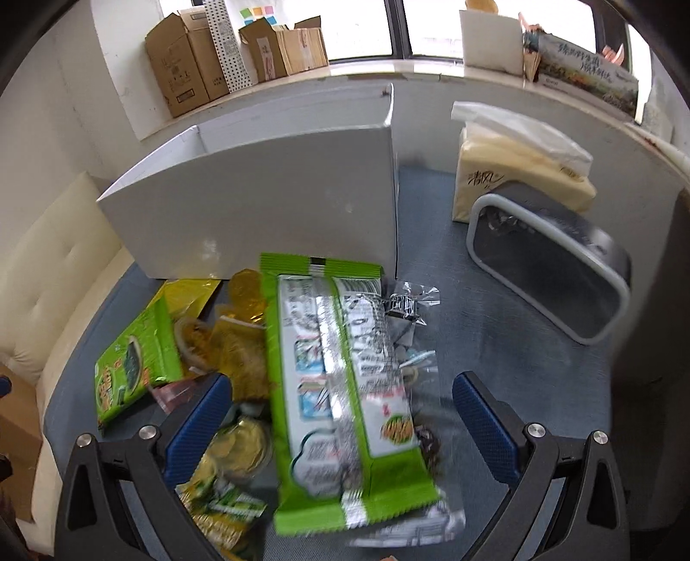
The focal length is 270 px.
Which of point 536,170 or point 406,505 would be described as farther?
point 536,170

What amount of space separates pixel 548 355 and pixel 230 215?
0.247 metres

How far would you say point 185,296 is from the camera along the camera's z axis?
225 mm

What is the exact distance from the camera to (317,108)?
264 mm

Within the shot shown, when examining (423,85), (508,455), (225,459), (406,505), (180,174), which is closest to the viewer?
(508,455)

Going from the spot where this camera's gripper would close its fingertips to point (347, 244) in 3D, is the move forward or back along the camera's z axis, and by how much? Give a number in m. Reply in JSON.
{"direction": "forward", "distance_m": 0.045}

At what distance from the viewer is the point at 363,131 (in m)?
0.112

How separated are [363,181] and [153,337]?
18.5 centimetres

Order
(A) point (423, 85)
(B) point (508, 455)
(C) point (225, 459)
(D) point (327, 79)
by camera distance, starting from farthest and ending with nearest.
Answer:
1. (D) point (327, 79)
2. (A) point (423, 85)
3. (C) point (225, 459)
4. (B) point (508, 455)

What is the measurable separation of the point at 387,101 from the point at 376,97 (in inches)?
0.51

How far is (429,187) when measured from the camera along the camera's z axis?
284 millimetres

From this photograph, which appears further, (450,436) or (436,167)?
(436,167)

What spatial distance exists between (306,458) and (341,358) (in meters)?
0.050

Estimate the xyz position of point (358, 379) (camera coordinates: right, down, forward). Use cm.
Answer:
(0.9, 3.9, 12.1)

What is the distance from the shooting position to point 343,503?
0.301 ft

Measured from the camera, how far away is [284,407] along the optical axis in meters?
0.108

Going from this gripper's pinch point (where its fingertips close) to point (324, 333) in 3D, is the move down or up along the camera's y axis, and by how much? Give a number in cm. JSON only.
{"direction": "up", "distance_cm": 1.9}

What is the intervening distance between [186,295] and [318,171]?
6.98 inches

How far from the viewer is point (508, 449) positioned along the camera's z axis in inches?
2.40

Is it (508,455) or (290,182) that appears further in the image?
(290,182)

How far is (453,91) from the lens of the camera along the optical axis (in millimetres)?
259

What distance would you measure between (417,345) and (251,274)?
132 mm

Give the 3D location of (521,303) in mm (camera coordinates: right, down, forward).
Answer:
(140, 4, 171)

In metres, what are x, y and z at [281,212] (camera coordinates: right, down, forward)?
(-0.038, -0.055, 0.161)

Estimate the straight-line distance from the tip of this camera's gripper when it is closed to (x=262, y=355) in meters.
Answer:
0.043

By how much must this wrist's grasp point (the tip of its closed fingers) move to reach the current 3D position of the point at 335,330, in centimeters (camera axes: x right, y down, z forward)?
(-0.3, -2.0, 0.4)

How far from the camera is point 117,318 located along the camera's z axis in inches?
9.58
